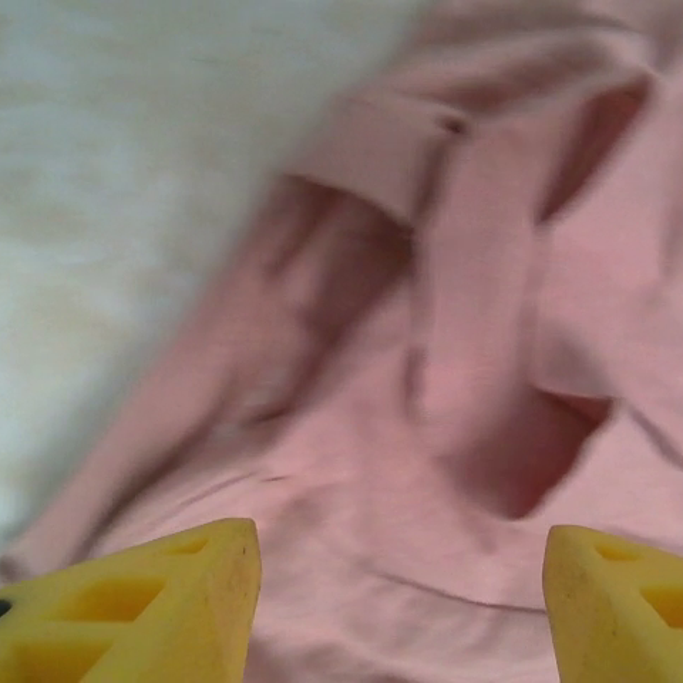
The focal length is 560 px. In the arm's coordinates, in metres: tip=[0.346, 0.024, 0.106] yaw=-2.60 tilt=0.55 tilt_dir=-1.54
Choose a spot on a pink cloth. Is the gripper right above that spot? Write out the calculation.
Pink cloth: pixel (581, 221)
Spot straight below the gripper: (322, 456)
Offset right in the picture: about 0.093 m
Offset up in the picture: about 0.082 m
Picture right, in the arm's axes = (cos(yaw), sin(yaw)) = (cos(-2.60), sin(-2.60)) = (-0.857, -0.516)
Picture up, in the arm's axes = (-sin(yaw), cos(yaw)) = (0.516, -0.857)
Move = offset right * picture right + offset up * picture up = 0.093 * (-0.857, -0.516) + 0.082 * (0.516, -0.857) = (-0.037, -0.118) m
Target = tip + move = (0.346, 0.024) + (-0.037, -0.118) = (0.309, -0.094) m
Distance to move = sqrt((-0.037)^2 + (-0.118)^2) = 0.124 m
Lined up (within 0.02 m)? 0.124 >= 0.02, so no
